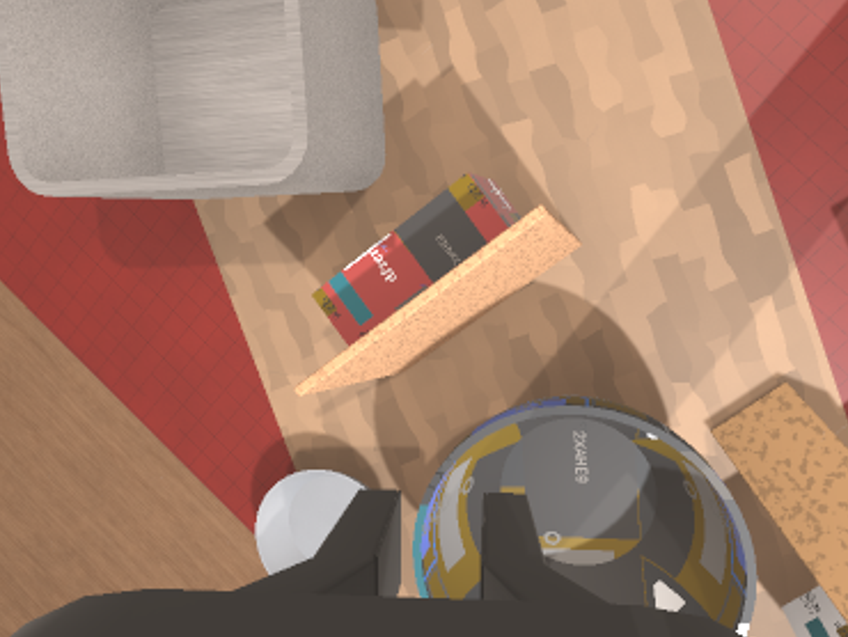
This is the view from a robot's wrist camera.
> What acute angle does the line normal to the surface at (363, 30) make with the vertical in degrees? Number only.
90
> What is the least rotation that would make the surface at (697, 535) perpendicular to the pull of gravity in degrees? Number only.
64
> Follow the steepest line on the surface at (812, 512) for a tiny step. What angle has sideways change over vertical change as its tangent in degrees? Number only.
39
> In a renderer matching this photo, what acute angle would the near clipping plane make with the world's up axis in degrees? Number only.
71
